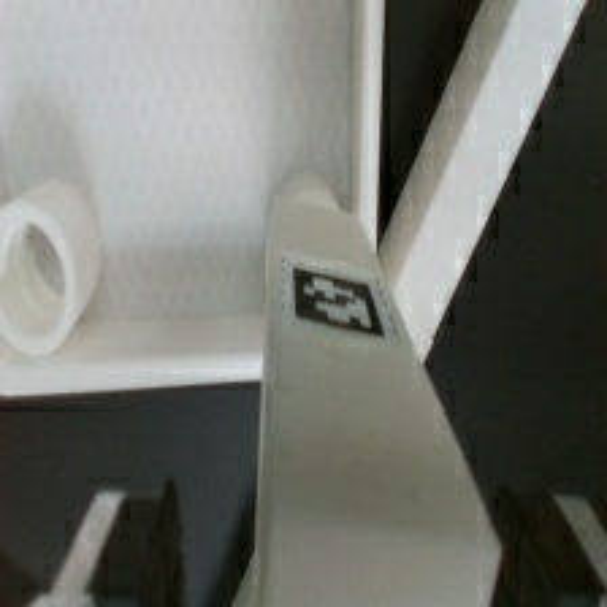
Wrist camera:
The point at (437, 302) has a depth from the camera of 6.6 inches.
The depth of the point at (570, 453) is 8.6 inches.
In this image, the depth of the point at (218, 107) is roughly 6.9 inches.
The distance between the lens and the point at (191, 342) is 7.1 inches.
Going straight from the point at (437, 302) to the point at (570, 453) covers 4.2 inches.
